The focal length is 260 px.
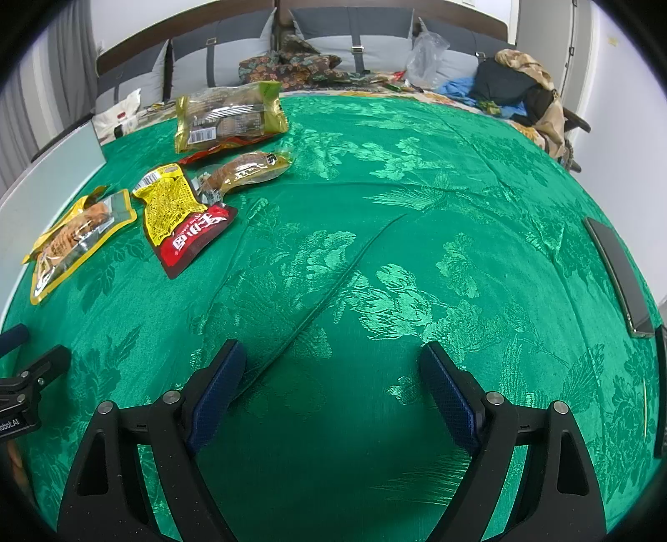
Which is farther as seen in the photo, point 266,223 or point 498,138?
point 498,138

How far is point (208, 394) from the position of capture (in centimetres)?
7.3

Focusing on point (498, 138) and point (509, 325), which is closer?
point (509, 325)

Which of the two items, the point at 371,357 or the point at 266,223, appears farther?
the point at 266,223

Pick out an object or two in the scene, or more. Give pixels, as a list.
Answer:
- dark flat phone-like slab (617, 271)

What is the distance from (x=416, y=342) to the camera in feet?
0.401

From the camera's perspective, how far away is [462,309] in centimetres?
13.3

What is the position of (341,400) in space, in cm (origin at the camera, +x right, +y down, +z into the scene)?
(0.5, 5.6, 10.6)

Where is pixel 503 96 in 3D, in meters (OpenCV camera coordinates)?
(0.742, -0.769, 0.709)

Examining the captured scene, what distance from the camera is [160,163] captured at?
26.4cm

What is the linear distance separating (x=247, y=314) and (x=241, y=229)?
7.1 cm

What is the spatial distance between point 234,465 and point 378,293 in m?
0.115

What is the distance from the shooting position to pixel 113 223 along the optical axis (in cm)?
17.4

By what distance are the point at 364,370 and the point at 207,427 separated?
74 mm

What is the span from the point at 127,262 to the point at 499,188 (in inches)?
13.88

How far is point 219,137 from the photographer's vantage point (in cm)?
22.9

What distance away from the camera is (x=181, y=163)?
23.4 cm

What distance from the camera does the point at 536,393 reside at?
3.83 inches
